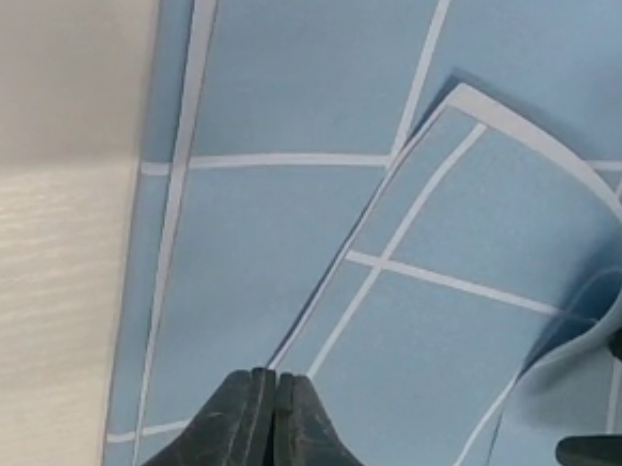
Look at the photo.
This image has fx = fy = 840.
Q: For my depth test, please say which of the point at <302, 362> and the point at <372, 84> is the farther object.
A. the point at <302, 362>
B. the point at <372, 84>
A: A
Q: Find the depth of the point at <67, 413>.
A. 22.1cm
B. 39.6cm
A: A
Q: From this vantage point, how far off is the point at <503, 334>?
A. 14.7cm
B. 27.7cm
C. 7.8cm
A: B
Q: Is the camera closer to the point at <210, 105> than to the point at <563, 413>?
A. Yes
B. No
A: A
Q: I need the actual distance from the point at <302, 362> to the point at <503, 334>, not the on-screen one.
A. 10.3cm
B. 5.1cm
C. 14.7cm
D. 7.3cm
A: D
